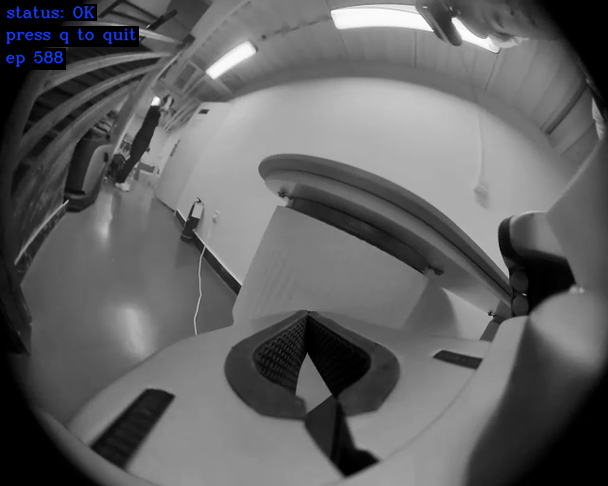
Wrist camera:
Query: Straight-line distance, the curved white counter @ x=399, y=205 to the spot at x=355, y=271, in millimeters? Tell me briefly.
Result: About 83 mm.
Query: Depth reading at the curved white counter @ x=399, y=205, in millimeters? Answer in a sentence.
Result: The curved white counter @ x=399, y=205 sits about 128 mm away.
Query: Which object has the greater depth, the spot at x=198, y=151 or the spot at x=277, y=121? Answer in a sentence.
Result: That would be the spot at x=198, y=151.
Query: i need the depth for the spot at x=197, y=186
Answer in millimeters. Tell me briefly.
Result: Roughly 1438 mm.
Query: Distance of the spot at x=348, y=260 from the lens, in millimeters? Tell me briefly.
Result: Approximately 113 mm.
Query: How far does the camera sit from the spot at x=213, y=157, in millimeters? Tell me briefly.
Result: Close to 1403 mm.
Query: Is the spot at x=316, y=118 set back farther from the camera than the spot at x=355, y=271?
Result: yes
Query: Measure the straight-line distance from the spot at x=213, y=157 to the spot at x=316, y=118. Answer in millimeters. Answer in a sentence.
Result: The distance is about 1305 mm.
